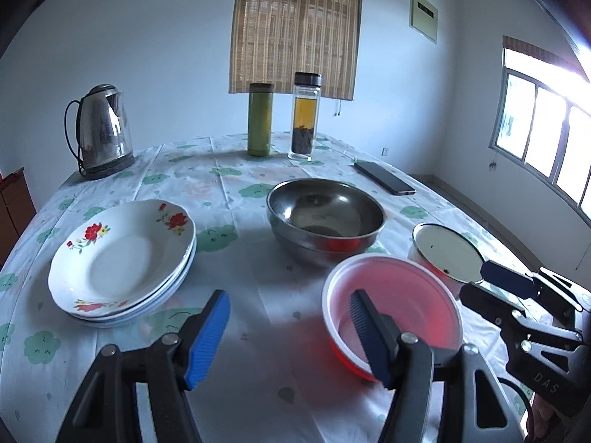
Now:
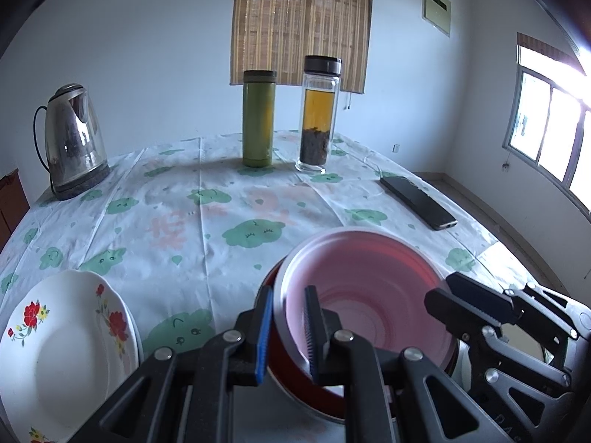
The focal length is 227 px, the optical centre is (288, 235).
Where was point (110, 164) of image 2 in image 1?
[134, 154]
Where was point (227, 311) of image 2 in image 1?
[244, 225]
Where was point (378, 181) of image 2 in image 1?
[352, 166]
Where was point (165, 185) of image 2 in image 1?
[189, 166]
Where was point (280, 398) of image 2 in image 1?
[278, 265]
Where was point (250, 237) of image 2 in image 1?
[257, 192]
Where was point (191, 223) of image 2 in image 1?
[215, 186]
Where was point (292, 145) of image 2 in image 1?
[285, 142]
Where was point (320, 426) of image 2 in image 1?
[305, 282]
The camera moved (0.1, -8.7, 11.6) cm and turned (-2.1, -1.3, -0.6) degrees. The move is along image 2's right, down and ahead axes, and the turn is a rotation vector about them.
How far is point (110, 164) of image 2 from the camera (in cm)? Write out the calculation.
In image 1: (134, 154)
Lens distortion: too large to triangulate
Depth by eye ≈ 43.9 cm
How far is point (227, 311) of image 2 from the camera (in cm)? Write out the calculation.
In image 1: (244, 225)
Lens distortion: small
With the camera's turn undone = (244, 225) rotated by (2.1, 1.3, 0.6) degrees = (249, 216)
Disparity in y = 216 − 311 = -95 px
Pixels from centre = 216 − 235 = -19 px
Depth = (focal length × move down − pixels from centre × move ahead) ÷ disparity = (227 × (-8.7) − (-19) × 11.6) ÷ (-95) = (-1974.9 − (-220.4)) ÷ (-95) = -1754.5 ÷ (-95) = 18.5 cm
